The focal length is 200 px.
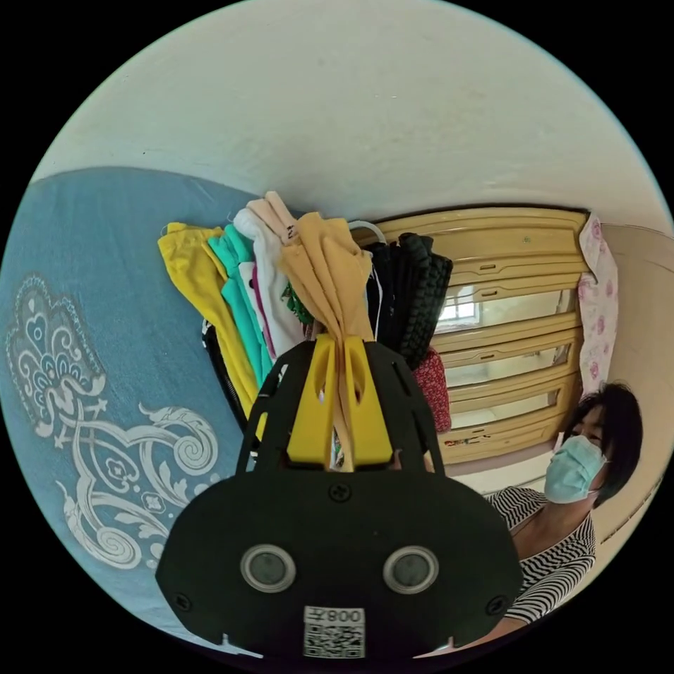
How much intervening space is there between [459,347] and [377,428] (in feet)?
4.474

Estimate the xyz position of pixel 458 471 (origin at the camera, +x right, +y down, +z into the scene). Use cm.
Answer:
(119.9, 131.6, 145.8)

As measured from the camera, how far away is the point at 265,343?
0.278 metres

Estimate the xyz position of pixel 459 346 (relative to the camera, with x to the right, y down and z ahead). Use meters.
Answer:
(0.811, 0.056, 1.170)

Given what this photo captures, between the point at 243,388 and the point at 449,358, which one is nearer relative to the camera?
the point at 243,388

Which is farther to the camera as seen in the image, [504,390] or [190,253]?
[504,390]

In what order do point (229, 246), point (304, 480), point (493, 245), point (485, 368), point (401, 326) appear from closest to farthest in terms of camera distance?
point (304, 480), point (229, 246), point (401, 326), point (493, 245), point (485, 368)

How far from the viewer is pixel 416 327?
2.255ft

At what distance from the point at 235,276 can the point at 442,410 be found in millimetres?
1024

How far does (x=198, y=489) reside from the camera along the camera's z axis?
8.78 inches

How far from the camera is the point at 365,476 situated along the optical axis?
0.161 feet

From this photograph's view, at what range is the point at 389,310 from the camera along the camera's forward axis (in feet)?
2.278

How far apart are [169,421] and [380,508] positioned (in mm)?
329

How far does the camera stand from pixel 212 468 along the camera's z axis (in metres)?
0.258

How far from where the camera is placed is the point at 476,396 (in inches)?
49.44

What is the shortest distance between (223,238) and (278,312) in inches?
6.96

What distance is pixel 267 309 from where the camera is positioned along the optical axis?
0.847 feet

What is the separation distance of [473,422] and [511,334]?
0.788 meters

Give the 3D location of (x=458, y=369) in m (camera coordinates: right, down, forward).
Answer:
(0.852, 0.223, 1.227)

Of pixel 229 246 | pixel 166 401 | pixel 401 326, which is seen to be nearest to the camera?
pixel 166 401

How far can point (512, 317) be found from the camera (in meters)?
0.993

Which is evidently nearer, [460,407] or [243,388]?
[243,388]

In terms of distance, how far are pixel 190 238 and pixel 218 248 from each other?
0.059m
